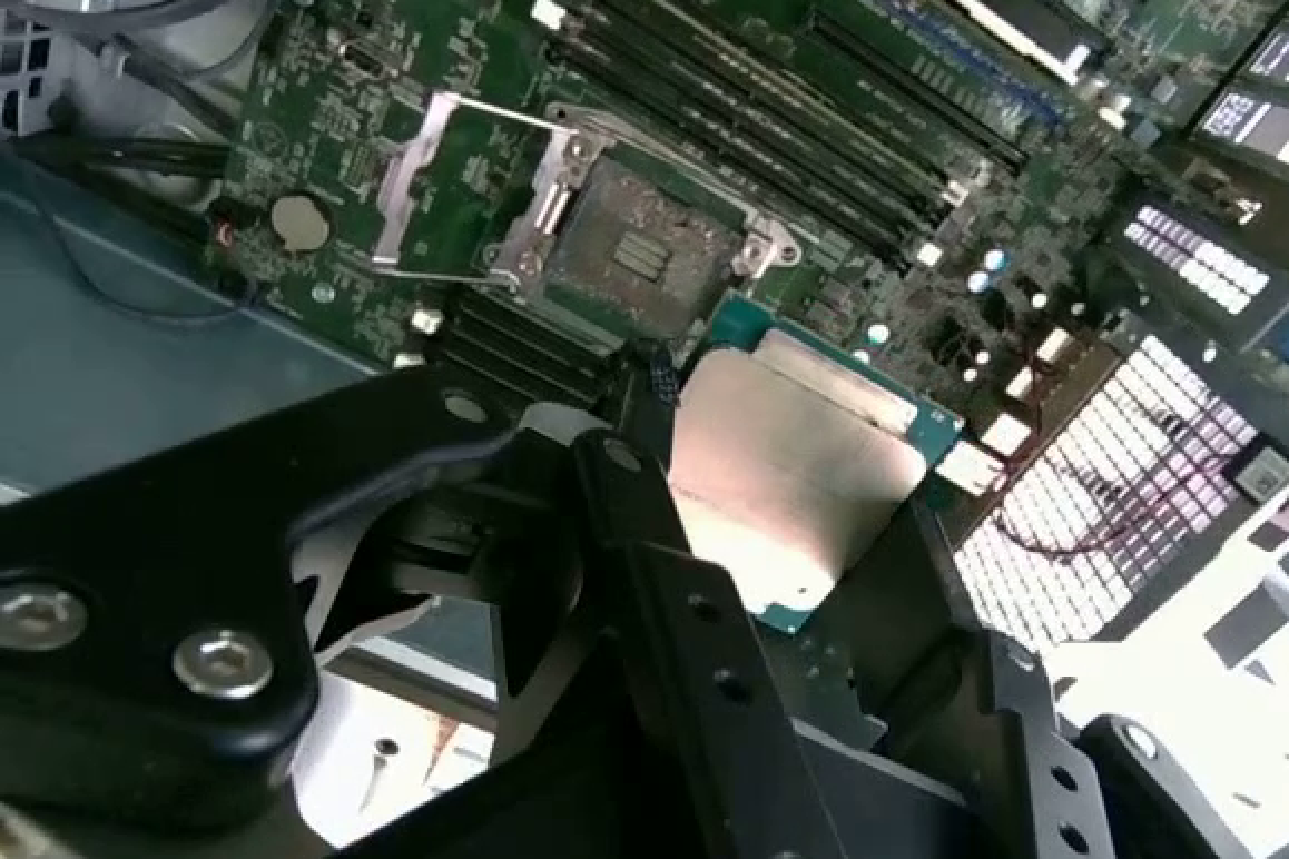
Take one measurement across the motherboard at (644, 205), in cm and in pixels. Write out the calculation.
Physical size ≈ 32.3 cm
Edges: (217, 205), (1112, 205)
Size in pixels = 1112 − 217 = 895 px
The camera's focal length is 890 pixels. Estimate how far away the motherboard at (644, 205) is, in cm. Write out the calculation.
Depth = focal length × physical size ÷ size in pixels = 890 × 32.3 ÷ 895 = 32.1 cm
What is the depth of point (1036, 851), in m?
0.08
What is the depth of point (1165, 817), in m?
0.10
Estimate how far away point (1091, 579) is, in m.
0.27
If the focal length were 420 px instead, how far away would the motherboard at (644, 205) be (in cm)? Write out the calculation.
Depth = focal length × physical size ÷ size in pixels = 420 × 32.3 ÷ 895 = 15.2 cm
